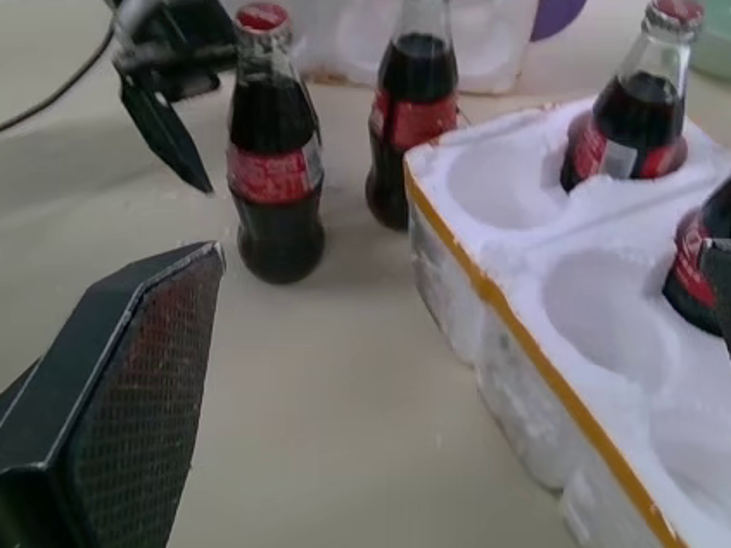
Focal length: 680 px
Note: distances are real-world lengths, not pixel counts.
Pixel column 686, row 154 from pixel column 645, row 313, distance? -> 4.3 inches.
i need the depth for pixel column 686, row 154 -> 15.1 inches.
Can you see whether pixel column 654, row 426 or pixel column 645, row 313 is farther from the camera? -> Pixel column 645, row 313.
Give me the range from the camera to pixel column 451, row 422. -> 15.0 inches.
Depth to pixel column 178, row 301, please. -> 3.3 inches.
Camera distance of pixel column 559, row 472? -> 12.9 inches.
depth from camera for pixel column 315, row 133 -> 14.7 inches.
